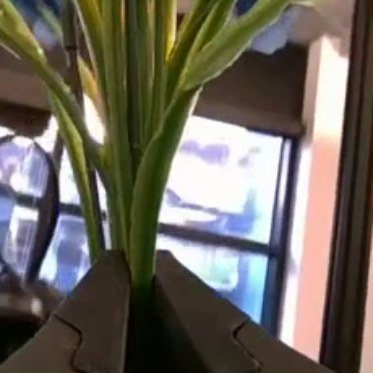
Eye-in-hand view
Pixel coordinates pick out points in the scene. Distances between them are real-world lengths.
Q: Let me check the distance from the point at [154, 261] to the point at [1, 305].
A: Somewhere around 0.197 m.
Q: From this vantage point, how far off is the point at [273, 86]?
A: I'd say 3.688 m.
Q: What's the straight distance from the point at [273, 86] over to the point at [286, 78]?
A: Around 0.107 m, point to point.
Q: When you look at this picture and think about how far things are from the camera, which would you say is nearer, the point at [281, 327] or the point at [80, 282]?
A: That would be the point at [80, 282].
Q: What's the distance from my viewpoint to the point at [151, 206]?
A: I'd say 0.102 m.
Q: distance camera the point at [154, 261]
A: It's about 0.095 m away.
